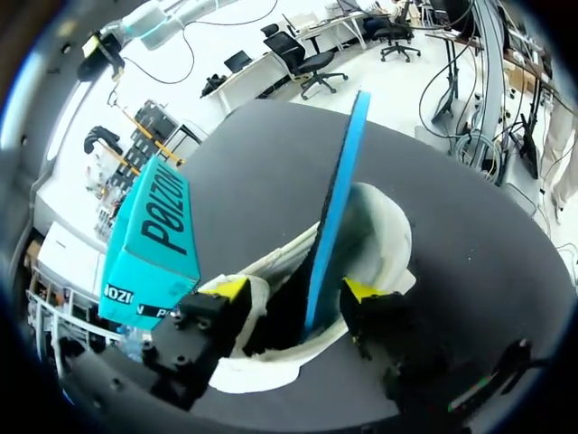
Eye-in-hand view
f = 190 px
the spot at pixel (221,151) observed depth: 54 cm
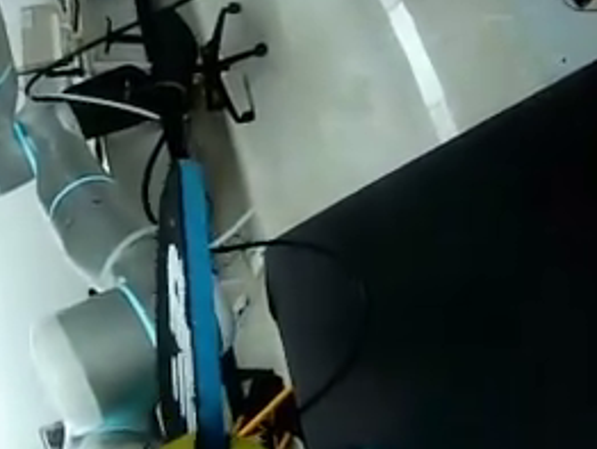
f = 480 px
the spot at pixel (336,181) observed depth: 202 cm
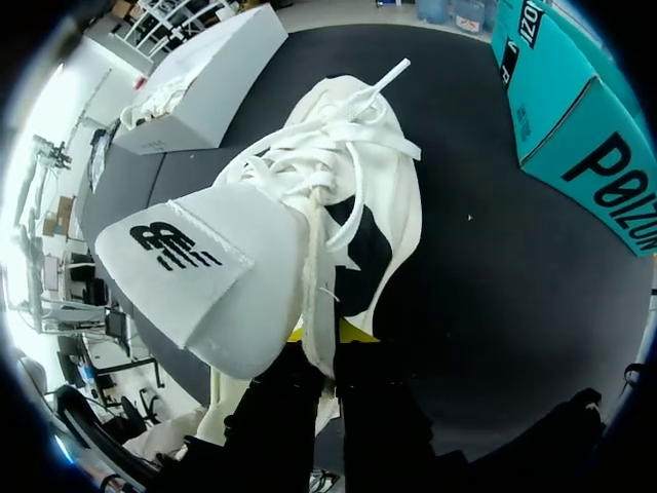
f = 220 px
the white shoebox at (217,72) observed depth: 20 cm
